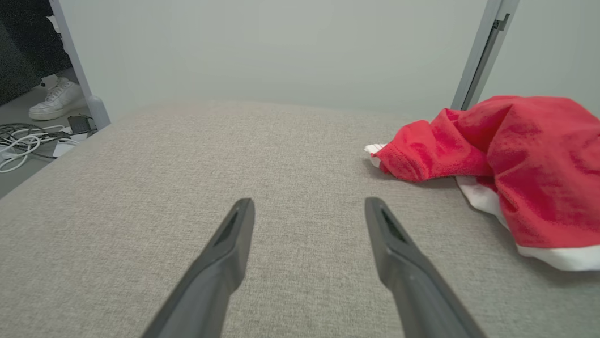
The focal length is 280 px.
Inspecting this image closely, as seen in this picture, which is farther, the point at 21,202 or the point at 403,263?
the point at 21,202

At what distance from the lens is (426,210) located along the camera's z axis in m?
0.23

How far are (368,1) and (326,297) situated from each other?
57.6 cm

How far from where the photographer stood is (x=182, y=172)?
27.3cm

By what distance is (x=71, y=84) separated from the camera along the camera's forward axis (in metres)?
1.26

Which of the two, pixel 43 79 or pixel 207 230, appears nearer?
pixel 207 230

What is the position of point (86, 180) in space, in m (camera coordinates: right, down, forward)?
(-0.203, 0.011, 0.272)

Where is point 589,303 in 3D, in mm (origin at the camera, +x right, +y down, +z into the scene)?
(189, 88, 164)

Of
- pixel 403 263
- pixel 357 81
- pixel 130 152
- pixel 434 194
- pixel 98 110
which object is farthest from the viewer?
pixel 98 110

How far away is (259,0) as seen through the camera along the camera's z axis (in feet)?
1.89

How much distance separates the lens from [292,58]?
0.64 metres

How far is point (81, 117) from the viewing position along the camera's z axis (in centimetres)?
108.1

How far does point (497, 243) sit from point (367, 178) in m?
0.12

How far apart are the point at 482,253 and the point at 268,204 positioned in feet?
0.55

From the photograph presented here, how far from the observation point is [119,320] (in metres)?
0.17

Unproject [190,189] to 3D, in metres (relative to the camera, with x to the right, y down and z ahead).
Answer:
(-0.097, 0.019, 0.252)

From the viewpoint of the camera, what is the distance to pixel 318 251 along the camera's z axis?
198 mm

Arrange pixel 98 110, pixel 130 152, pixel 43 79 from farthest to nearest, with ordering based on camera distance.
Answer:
pixel 43 79, pixel 98 110, pixel 130 152

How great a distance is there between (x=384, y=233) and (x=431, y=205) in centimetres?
17.5

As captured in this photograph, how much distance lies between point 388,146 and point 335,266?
12.3cm

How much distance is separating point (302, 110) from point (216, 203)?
235 millimetres

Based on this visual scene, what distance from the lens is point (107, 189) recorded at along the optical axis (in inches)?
10.13

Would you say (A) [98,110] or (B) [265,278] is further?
(A) [98,110]
